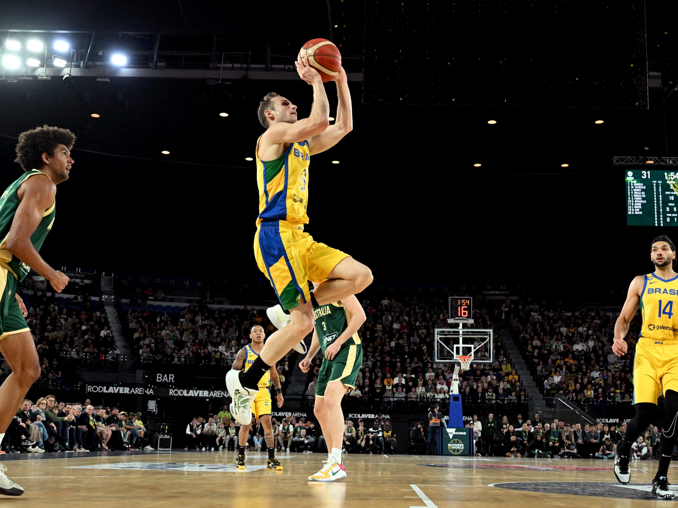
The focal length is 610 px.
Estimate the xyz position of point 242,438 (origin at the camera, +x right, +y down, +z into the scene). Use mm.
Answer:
(-1289, 2458, 8102)

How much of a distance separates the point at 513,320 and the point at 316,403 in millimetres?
21750

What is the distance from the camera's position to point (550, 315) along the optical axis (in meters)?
25.9

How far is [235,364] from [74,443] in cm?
805

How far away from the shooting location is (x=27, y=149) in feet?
12.2

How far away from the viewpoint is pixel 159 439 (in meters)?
16.3

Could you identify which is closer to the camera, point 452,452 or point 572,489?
point 572,489

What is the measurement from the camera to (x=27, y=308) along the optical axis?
21391 mm

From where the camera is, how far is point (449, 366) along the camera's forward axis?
2314 cm

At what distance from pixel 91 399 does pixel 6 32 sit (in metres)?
11.6

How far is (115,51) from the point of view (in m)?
14.3

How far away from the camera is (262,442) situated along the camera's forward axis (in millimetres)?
18578

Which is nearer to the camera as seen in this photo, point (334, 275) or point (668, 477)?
point (334, 275)

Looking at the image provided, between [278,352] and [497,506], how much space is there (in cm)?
183

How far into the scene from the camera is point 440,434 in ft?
57.3

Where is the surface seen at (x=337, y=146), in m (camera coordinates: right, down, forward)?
(-0.04, -3.36, 18.94)

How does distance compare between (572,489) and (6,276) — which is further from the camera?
(572,489)

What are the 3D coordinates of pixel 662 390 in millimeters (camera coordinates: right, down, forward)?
(2549, 1075, 4793)

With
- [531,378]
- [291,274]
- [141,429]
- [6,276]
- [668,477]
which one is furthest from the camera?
[531,378]

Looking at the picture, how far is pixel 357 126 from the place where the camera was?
17.5 m

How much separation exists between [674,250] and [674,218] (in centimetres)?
969

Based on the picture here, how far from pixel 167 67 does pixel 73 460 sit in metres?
9.63

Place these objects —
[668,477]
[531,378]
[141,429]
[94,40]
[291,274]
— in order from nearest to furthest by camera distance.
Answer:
[291,274]
[668,477]
[94,40]
[141,429]
[531,378]
